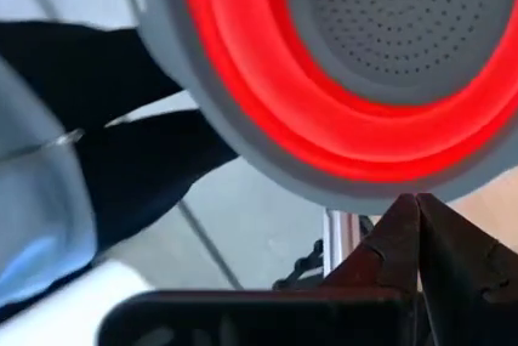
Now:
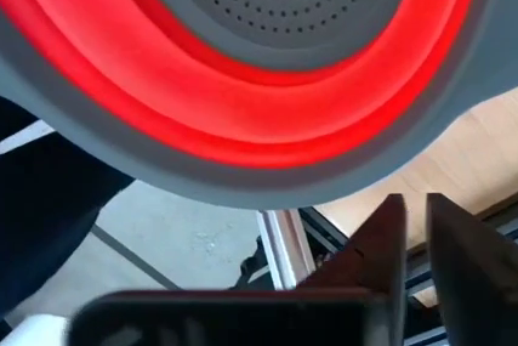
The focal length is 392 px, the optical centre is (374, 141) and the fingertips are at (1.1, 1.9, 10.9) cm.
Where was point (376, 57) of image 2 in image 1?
[454, 107]
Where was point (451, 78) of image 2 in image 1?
[512, 135]
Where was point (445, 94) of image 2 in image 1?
[504, 147]
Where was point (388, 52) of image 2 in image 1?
[465, 104]
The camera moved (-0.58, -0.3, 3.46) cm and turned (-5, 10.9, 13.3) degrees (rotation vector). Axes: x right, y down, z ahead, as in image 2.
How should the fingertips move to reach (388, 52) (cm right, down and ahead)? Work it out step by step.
In image 1: (465, 104)
Lens distortion: small
Without the rotation = (465, 104) rotated by (5, -10.9, -13.3) degrees = (375, 59)
Disparity in x = 375 - 388 = -13 px
Pixels from centre = 375 - 374 = 1 px
Depth = (focal length * move right - pixels from centre * move ahead) / disparity = (392 * (-0.58) - 1 * 3.46) / (-13) = (-227.36 - 3.46) / (-13) = -230.82 / (-13) = 17.8 cm
Right of the camera = (x - centre x) * depth / focal length = (388 - 374) * 17.8 / 392 = 0.6 cm
Down from the camera = (y - centre y) * depth / focal length = (52 - 141) * 17.8 / 392 = -4.0 cm
From the fingertips = (right, down, depth) - fingertips = (0.6, -4.0, 17.8) - (1.1, 1.9, 10.9) = (-0.5, -5.9, 6.9) cm
Between the fingers? no
